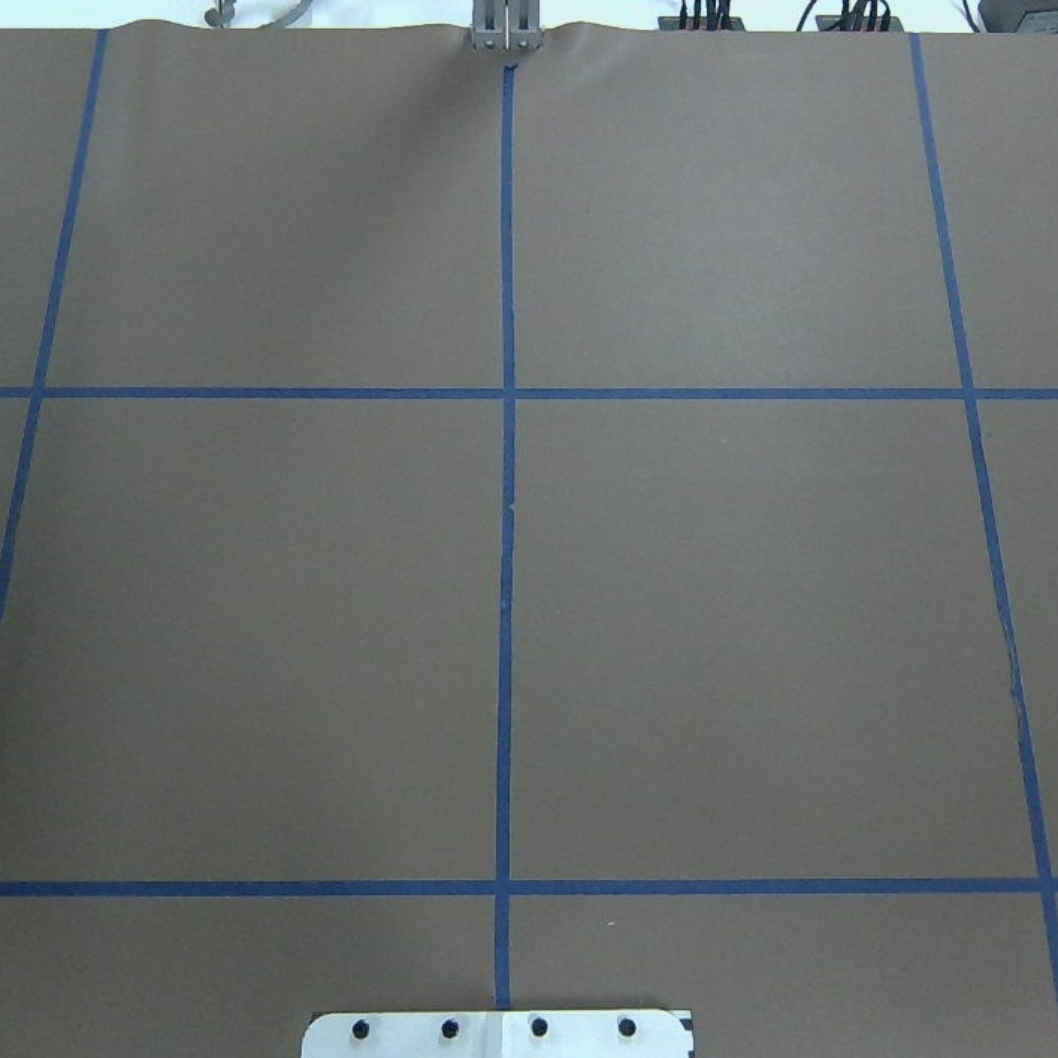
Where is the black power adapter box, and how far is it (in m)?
(1007, 8), 1.141 m
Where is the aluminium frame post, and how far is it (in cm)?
(505, 17), 98.6 cm
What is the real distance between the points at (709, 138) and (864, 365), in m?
0.271
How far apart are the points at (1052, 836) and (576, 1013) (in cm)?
37.6
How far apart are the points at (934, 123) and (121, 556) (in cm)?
84.8
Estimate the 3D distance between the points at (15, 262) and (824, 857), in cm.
84.9
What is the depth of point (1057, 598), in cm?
84.3
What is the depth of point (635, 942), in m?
0.747
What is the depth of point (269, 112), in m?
1.006
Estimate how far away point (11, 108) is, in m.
1.001
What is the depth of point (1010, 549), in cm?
85.7
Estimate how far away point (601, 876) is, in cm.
76.2
